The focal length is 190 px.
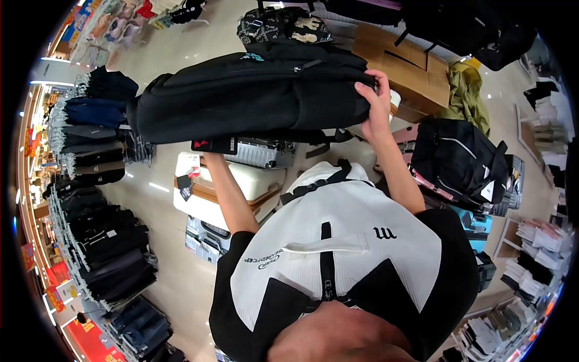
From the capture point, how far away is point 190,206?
2.875 feet

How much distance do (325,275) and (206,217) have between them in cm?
85.6

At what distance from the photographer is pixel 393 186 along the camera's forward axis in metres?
0.35

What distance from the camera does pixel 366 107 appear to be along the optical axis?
0.29m

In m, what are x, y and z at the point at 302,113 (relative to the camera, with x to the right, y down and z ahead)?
(0.008, -0.107, 0.261)

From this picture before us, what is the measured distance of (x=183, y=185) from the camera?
84.5 cm

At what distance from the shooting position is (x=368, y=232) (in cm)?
24.3

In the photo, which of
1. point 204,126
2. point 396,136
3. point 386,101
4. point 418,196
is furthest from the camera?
point 396,136

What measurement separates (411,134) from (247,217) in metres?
0.92

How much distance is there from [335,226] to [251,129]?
0.20 m

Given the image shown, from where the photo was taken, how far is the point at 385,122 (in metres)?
0.29

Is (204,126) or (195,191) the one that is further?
(195,191)

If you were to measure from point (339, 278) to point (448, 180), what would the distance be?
659mm

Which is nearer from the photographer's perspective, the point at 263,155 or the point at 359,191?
the point at 359,191

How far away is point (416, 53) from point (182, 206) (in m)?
1.70

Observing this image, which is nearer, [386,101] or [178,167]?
[386,101]

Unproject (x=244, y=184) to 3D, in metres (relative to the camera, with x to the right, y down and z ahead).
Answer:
(-0.222, -0.003, 0.764)

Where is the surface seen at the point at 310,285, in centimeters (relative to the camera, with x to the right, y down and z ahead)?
(1.6, 11.6, 19.3)

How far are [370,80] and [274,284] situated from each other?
366 mm

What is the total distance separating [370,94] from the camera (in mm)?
271

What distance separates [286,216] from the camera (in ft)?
1.23

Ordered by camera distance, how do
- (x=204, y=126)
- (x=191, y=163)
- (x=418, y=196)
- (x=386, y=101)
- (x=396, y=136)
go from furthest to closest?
(x=396, y=136) → (x=191, y=163) → (x=418, y=196) → (x=386, y=101) → (x=204, y=126)

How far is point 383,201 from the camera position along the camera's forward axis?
0.34 meters
